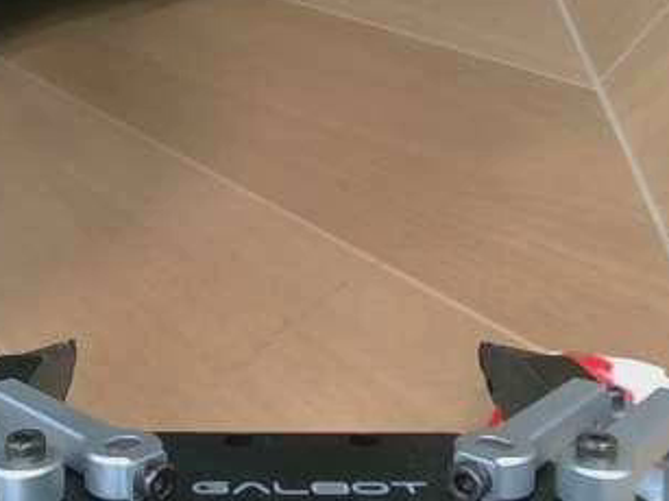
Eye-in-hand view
| floor pixel | column 271, row 157 |
| estimated depth of the spot at column 635, row 340 (metres) | 0.336 |
